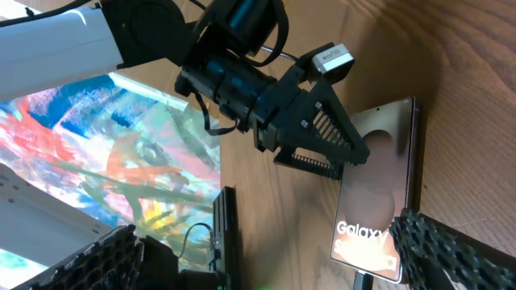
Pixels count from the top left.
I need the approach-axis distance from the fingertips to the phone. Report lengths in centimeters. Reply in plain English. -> The phone is 13.0 centimetres ahead.
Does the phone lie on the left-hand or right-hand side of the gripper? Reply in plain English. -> Hmm, right.
